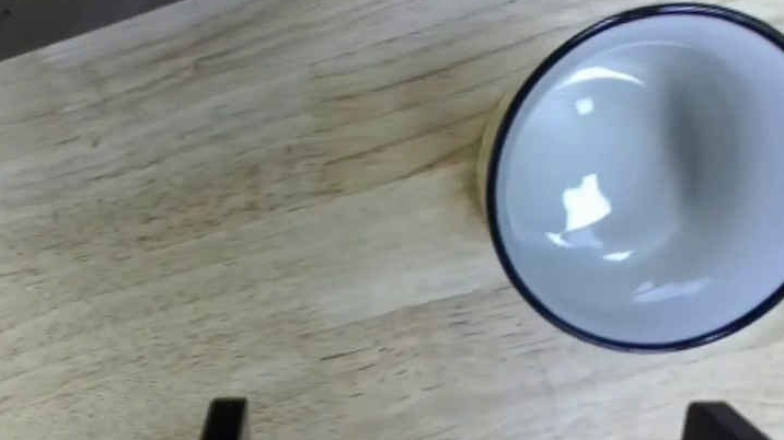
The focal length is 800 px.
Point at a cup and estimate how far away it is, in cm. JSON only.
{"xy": [665, 181], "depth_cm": 29.8}
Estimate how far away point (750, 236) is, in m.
0.256
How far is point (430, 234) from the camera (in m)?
0.318
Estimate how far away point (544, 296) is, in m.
0.240
